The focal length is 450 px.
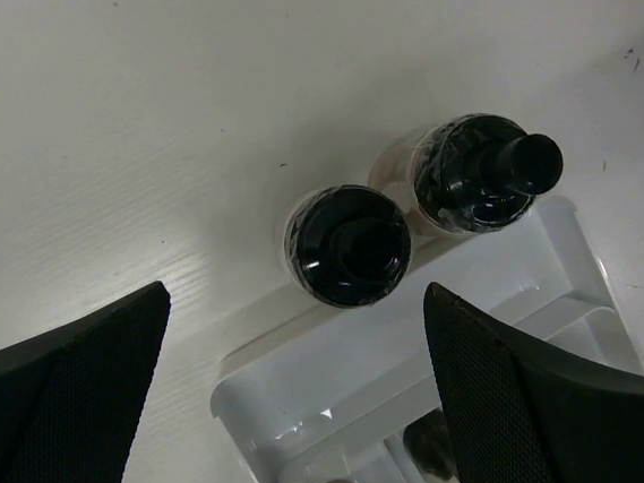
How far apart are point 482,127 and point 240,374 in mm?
218

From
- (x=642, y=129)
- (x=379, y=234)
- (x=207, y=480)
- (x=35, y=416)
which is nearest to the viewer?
(x=35, y=416)

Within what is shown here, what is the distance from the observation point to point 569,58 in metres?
0.333

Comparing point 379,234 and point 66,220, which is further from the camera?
point 66,220

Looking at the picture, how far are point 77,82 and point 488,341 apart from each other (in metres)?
0.298

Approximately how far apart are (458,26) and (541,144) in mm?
180

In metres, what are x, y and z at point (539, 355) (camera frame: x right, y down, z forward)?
(0.042, 0.022, 0.087)

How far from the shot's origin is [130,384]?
116 mm

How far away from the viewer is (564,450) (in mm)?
66

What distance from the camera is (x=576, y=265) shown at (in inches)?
12.88

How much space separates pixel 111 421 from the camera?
0.106 metres

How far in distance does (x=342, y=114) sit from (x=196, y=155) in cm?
10.4

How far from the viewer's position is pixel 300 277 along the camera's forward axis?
0.208 m

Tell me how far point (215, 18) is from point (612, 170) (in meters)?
0.313

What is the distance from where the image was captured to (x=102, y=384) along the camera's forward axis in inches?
3.97

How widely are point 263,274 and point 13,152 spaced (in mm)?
180

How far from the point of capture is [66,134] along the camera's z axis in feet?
0.928

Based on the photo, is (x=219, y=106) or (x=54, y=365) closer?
(x=54, y=365)

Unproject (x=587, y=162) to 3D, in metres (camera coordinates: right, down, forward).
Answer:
(0.202, -0.060, 0.339)

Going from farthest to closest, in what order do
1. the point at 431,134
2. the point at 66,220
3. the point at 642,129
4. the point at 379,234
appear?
the point at 642,129 > the point at 66,220 > the point at 431,134 > the point at 379,234

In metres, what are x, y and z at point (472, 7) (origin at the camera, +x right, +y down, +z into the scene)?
(0.109, -0.169, 0.320)

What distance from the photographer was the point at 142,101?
28.9 centimetres
